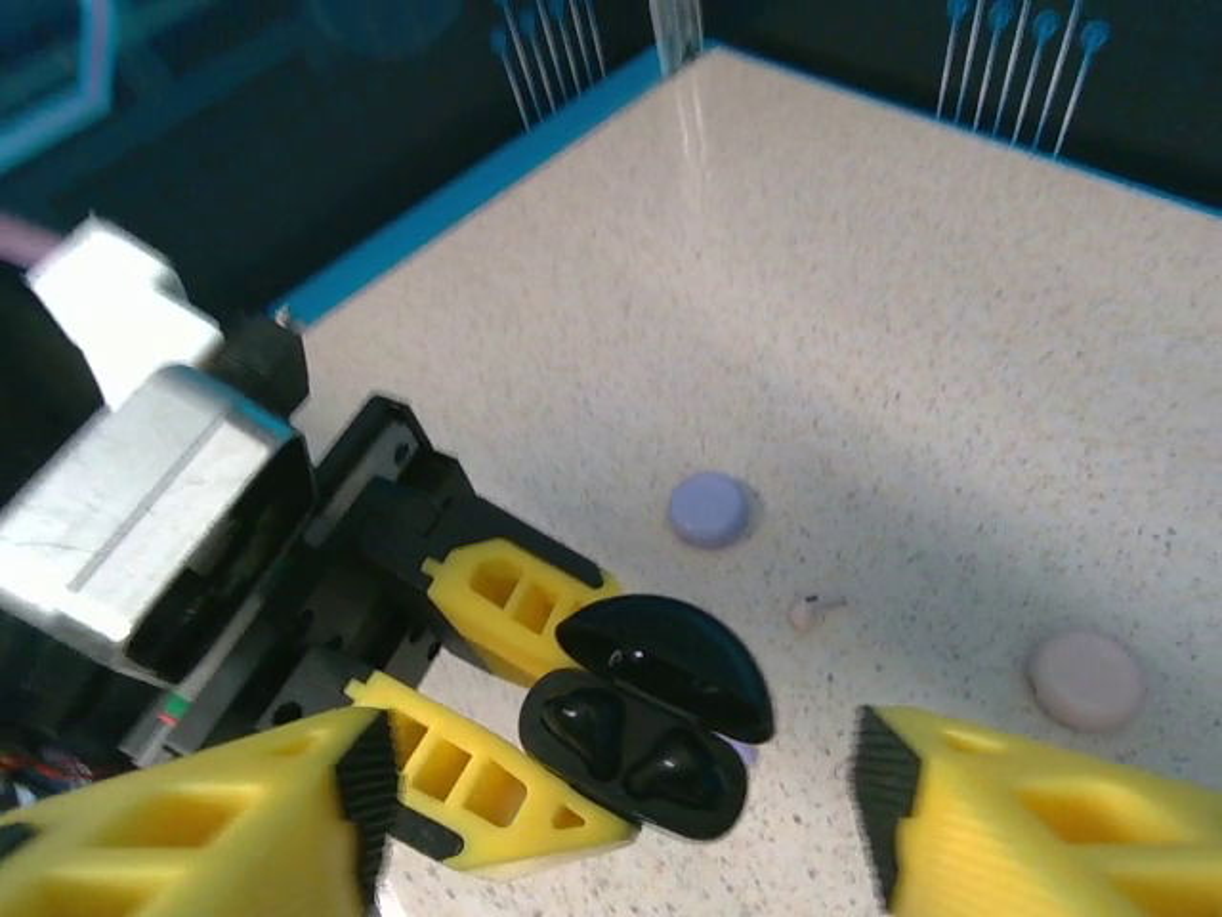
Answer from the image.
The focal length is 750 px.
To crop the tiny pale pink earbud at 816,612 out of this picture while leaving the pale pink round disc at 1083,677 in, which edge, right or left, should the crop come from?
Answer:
Left
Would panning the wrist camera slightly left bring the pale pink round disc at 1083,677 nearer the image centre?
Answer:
No
